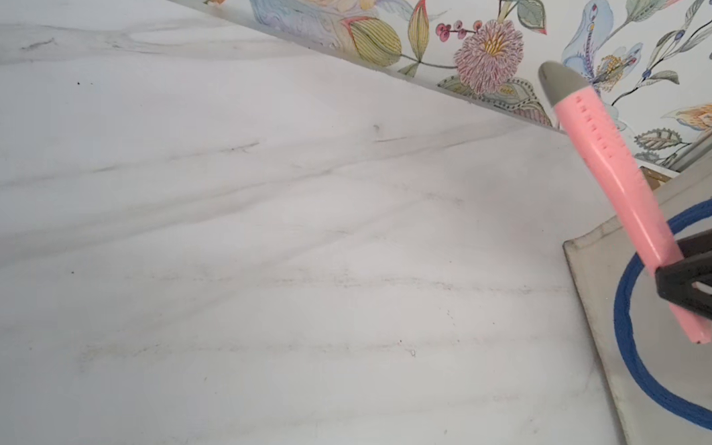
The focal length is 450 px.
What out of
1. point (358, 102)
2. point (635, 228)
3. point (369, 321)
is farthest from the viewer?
point (358, 102)

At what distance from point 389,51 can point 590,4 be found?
0.236 metres

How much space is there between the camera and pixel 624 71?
1.921ft

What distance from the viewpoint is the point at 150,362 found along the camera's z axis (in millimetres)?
233

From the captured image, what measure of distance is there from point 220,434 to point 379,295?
130 mm

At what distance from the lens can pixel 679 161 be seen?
0.740 meters

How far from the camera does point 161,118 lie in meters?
0.321

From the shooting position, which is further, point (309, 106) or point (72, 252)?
point (309, 106)

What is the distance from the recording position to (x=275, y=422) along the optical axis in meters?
0.238

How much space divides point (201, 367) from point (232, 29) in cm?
26.9

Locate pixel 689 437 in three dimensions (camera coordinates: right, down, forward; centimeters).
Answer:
(25.3, 15.3, 29.8)

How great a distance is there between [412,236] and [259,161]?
0.124m

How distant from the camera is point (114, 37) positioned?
1.127ft

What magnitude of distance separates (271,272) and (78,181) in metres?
0.111

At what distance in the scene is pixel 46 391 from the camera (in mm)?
211

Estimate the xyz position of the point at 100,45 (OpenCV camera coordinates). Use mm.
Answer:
(-163, -106, 335)

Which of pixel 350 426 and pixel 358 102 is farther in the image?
pixel 358 102

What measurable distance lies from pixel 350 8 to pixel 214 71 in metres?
0.163

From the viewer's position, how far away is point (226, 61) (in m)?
0.378

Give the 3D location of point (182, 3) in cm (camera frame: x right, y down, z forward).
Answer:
(-14.0, -16.9, 42.1)

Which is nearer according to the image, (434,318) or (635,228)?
(635,228)

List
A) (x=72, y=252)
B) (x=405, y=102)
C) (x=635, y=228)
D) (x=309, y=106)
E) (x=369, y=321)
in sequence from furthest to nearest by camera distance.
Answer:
(x=405, y=102) → (x=309, y=106) → (x=369, y=321) → (x=72, y=252) → (x=635, y=228)

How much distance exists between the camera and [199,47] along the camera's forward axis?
374 millimetres
